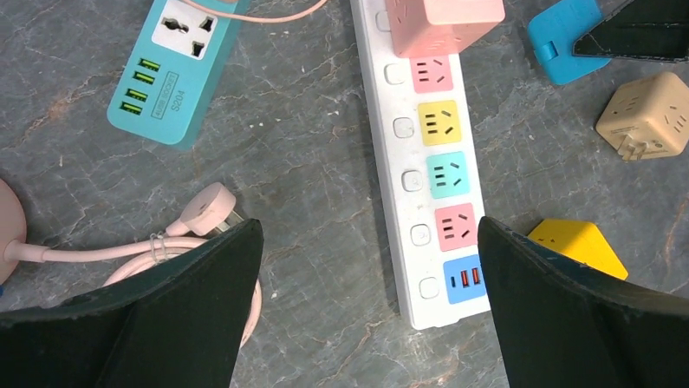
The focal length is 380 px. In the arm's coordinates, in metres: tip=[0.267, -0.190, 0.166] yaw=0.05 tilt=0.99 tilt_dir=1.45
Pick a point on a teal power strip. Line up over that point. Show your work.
Teal power strip: pixel (178, 67)
Where the gripper would land: (321, 221)
Error right in the image ≈ -0.101 m
Error up in the image ≈ 0.104 m
Image right, in the arm's axes = (cos(yaw), sin(yaw)) = (cos(0.05), sin(0.05)) = (0.999, 0.050)
Image up, in the arm's axes = (-sin(yaw), cos(yaw)) = (-0.050, 0.999)
Move = error right * image right + error up * image up = -0.101 * (0.999, 0.050) + 0.104 * (-0.050, 0.999) = (-0.106, 0.099) m
New position = tip + move = (0.267, -0.190) + (-0.106, 0.099) = (0.161, -0.091) m
Length of the move = sqrt((-0.106)^2 + 0.099^2) = 0.145 m
Lined up before the move (within 0.02 m)? 0.145 >= 0.02, so no
